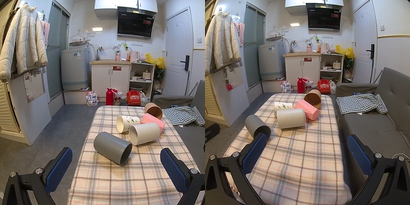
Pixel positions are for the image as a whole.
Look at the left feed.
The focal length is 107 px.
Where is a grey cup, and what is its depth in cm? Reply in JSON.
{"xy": [112, 149], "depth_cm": 27.9}
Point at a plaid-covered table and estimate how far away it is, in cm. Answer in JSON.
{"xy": [120, 186], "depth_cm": 23.3}
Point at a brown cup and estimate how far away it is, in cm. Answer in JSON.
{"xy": [153, 110], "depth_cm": 54.0}
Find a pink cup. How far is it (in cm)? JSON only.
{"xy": [154, 120], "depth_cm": 42.6}
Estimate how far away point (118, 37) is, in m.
1.81
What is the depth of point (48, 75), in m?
1.33
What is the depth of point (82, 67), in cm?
166.2
